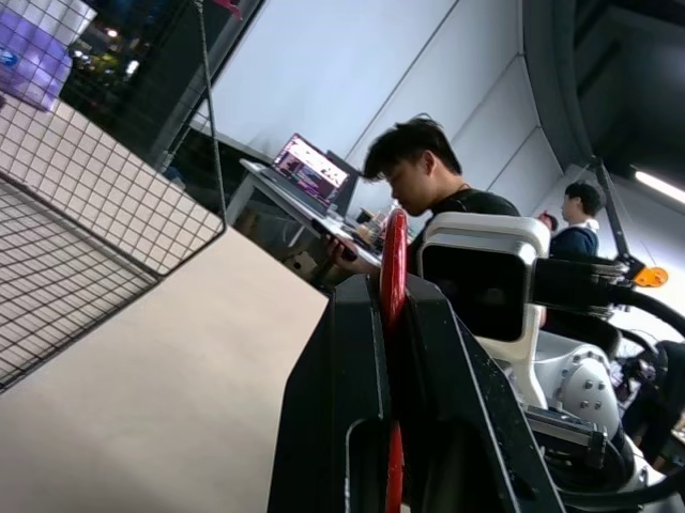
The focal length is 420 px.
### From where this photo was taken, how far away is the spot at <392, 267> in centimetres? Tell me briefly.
Depth: 8.4 cm.

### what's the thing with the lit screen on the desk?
It's a laptop.

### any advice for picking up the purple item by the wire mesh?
Approach slowly and keep the fingers clear of the mesh so they don't snag on the wires.

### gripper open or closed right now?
It's closed on a thin red object.

